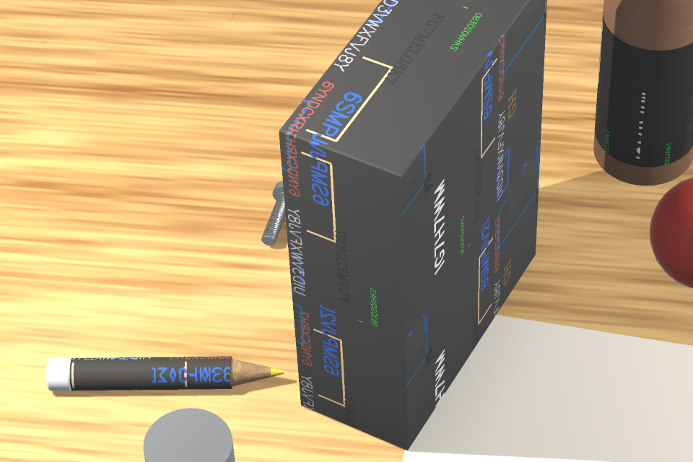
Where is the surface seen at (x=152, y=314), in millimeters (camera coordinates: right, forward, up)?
(-102, 1173, -44)

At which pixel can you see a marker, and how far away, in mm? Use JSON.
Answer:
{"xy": [152, 373], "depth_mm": 1127}

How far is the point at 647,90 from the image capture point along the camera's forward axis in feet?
3.83

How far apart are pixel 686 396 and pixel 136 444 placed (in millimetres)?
279

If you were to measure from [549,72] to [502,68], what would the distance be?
0.852 ft

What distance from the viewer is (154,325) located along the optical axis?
3.832ft

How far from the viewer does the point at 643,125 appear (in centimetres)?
118.9

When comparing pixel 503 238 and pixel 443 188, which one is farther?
pixel 503 238

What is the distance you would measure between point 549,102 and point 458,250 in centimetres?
22.7

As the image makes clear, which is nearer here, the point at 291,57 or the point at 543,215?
the point at 543,215

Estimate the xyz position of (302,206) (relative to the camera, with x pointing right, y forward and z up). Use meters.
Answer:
(-0.020, 1.009, 0.011)

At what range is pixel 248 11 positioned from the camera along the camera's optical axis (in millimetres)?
1329

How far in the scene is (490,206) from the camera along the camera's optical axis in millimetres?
1088

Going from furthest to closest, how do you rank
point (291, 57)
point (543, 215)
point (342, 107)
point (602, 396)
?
point (291, 57)
point (543, 215)
point (602, 396)
point (342, 107)

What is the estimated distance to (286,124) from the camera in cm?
98.1

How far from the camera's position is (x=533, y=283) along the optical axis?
1.18 meters

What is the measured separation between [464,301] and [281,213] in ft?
0.47

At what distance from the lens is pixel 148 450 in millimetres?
741
